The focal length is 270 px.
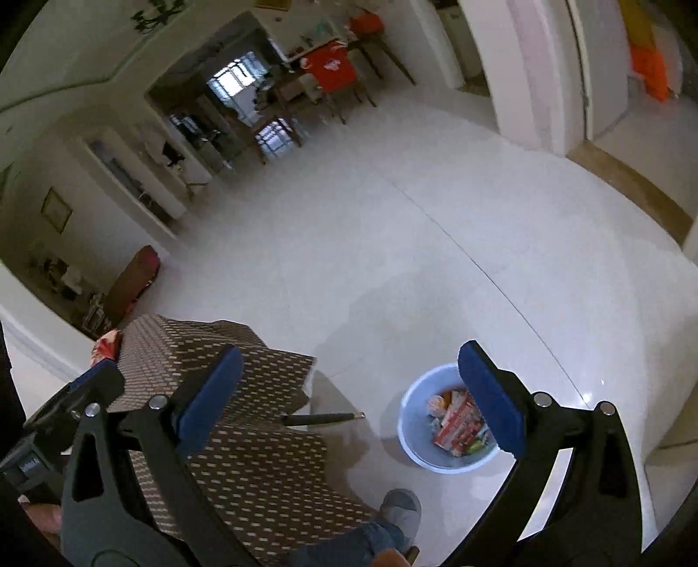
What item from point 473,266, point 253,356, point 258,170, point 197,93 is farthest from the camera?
point 197,93

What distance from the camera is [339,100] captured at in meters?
2.873

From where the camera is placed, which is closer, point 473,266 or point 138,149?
point 473,266

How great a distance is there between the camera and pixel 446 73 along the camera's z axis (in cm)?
179.2

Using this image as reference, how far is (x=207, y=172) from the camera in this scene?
146.49 inches

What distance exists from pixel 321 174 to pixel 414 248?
110.8 cm

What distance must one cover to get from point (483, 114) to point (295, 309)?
1.726m

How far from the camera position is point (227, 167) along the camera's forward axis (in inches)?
143.32

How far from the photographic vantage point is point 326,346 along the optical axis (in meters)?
1.024

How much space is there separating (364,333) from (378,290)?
0.184m

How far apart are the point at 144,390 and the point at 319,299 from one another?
0.952 meters

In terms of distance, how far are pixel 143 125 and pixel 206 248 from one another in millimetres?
2784

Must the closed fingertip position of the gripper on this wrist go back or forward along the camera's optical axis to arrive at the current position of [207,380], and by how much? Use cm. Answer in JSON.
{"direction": "back", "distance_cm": 5.5}

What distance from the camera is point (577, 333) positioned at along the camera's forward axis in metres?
0.593

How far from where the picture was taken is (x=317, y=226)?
4.976 ft

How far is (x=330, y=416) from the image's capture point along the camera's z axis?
0.708 meters

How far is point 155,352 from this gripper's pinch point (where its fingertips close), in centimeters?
30.7

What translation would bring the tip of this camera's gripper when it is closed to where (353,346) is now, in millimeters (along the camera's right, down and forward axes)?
(10, 249, 841)

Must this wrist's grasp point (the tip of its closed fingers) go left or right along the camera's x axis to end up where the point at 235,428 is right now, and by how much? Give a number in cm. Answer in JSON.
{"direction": "left", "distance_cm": 11.4}

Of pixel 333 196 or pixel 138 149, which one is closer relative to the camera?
pixel 333 196

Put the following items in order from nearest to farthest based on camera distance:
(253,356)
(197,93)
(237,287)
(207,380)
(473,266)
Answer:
1. (207,380)
2. (253,356)
3. (473,266)
4. (237,287)
5. (197,93)

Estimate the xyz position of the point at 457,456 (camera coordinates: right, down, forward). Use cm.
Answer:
(28.1, 49.1, 53.8)

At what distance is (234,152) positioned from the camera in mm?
3881

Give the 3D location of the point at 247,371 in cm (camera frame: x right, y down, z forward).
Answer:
(-13.2, 13.2, 31.1)

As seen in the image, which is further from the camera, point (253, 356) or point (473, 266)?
point (473, 266)

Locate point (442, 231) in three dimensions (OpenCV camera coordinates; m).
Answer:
(0.387, -0.158, 1.081)

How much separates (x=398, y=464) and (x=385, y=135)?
1.993 meters
